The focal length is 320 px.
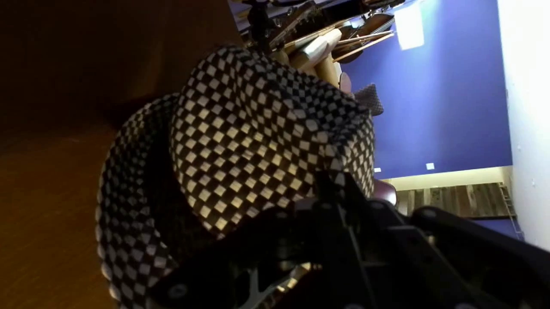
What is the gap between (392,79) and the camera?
132.00 inches

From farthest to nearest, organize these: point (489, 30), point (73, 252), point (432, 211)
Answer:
point (489, 30), point (73, 252), point (432, 211)

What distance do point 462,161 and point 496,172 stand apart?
0.504 metres

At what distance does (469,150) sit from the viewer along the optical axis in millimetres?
3238

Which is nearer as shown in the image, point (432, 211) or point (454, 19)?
point (432, 211)

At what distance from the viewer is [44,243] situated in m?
0.202

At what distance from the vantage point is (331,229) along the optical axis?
10.3cm

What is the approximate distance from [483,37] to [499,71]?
1.170 feet

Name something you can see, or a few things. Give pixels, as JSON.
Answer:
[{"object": "brown expanse", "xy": [47, 206]}]

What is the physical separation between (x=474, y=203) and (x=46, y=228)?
4187mm

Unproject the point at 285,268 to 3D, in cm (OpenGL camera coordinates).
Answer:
(0.3, -4.4, -12.3)

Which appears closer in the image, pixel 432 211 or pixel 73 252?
pixel 432 211

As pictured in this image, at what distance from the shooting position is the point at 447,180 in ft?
11.954

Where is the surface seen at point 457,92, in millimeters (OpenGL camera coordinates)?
(1794, 635, -3143)

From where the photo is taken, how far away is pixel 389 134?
350.2 centimetres

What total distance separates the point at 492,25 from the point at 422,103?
0.892 meters

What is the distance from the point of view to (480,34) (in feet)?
9.732

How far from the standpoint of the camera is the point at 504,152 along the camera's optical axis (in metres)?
3.121
